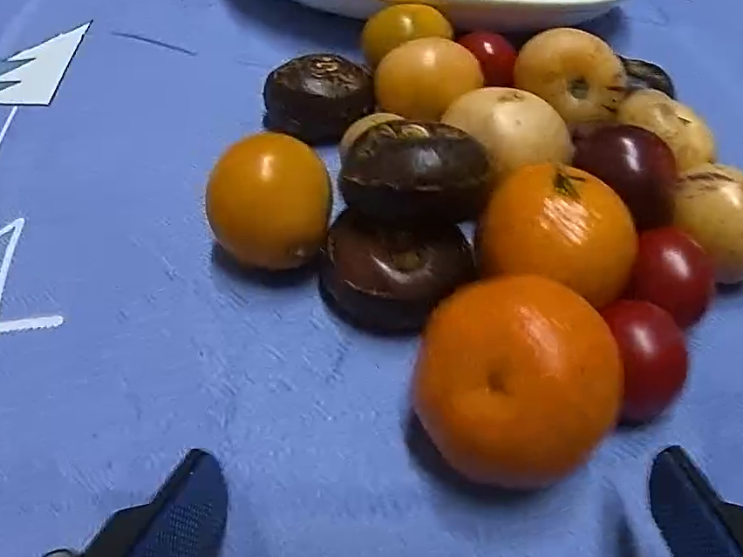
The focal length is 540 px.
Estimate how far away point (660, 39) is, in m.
0.290
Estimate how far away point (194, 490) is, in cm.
9.8
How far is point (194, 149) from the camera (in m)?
0.182
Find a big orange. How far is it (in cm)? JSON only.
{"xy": [517, 376], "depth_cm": 10.3}
